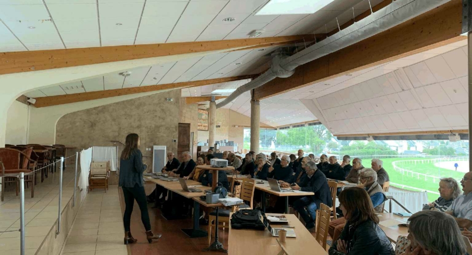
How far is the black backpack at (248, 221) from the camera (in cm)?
336.1
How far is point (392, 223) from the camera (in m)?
3.69
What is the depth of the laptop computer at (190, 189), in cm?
577.7
